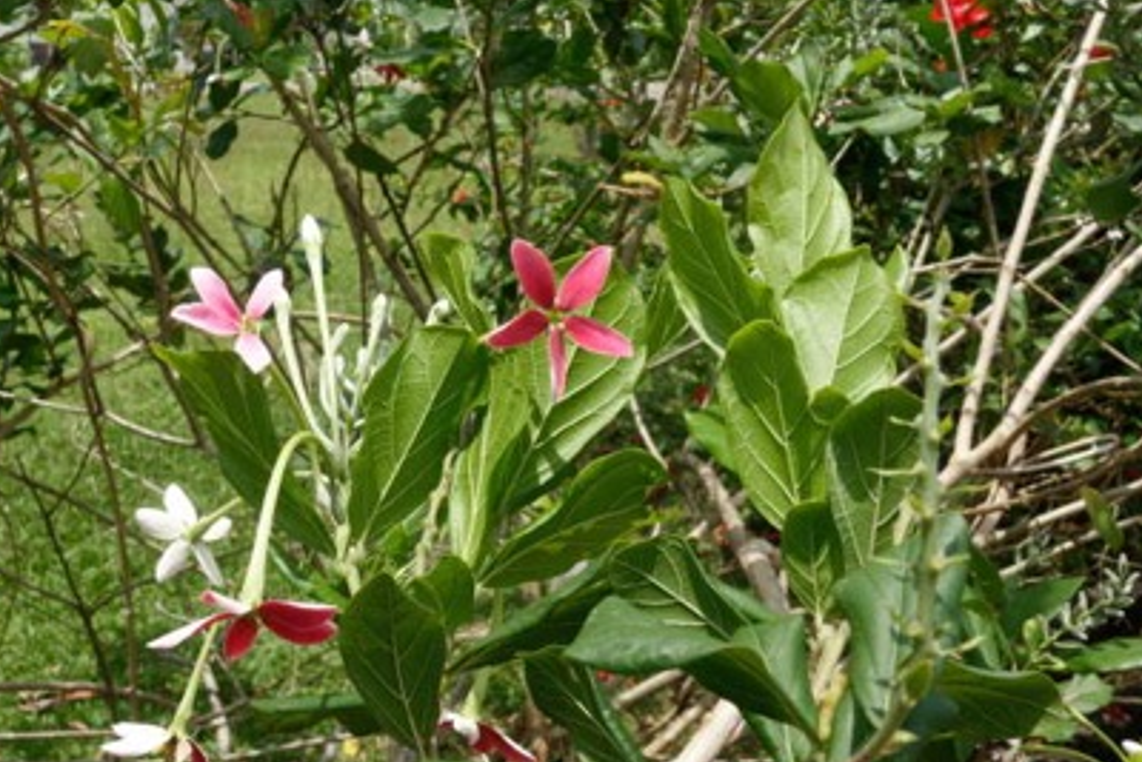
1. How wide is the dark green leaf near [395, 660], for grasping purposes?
3.7cm
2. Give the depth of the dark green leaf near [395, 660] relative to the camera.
59.8cm
